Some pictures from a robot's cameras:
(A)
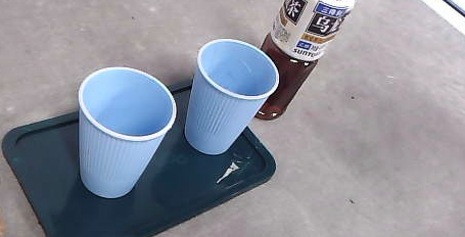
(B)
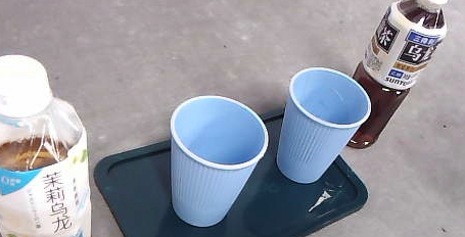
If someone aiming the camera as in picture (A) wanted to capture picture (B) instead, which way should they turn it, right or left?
left
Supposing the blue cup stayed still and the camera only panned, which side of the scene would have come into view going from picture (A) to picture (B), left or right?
left
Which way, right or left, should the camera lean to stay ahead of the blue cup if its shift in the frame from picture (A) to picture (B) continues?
right
